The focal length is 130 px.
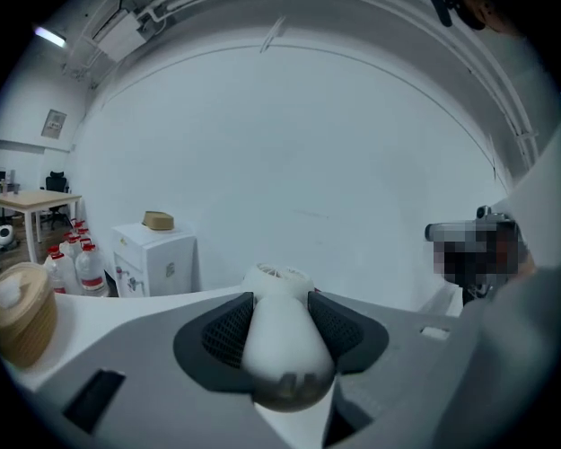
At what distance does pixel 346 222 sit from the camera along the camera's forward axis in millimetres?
583

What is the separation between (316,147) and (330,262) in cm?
54.1

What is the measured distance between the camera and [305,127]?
0.561 m

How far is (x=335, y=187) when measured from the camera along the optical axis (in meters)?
0.574

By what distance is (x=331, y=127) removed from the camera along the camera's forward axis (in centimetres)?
55.0

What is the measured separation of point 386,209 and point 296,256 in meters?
0.496

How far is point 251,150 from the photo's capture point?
59.1cm

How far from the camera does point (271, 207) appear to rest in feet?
1.988

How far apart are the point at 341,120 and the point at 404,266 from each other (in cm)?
84.0

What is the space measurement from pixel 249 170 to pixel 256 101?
1.297ft

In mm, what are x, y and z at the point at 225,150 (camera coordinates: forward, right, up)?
(600, -273, 368)

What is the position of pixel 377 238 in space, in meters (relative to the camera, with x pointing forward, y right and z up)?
(0.576, 0.471, -0.068)

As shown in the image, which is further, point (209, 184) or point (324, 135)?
point (209, 184)

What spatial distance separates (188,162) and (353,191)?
0.854 m

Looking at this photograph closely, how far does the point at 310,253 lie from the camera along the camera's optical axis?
1.995 feet

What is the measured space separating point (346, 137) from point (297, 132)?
0.240 metres

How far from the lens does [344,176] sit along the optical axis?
22.31 inches

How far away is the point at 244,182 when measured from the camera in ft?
1.989

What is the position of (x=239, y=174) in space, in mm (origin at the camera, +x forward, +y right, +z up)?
(605, -195, 235)
